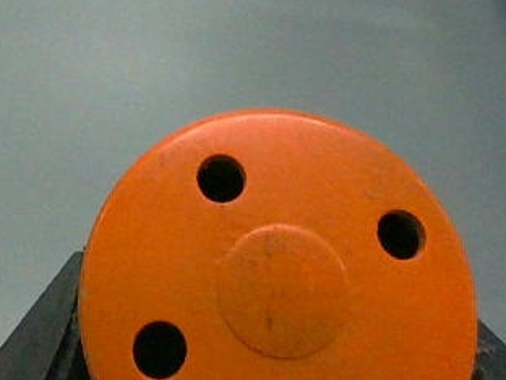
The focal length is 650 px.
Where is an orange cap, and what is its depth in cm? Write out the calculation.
Location: (279, 299)
Edges: (80, 292), (472, 292)
Apparent size = 472 - 80 = 392 px
Real size ~ 4.5 cm
Distance = focal length * real size / apparent size = 650 * 4.5 / 392 = 7.5 cm
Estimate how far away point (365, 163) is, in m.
0.075
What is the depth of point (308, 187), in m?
0.074
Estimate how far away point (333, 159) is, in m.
0.075
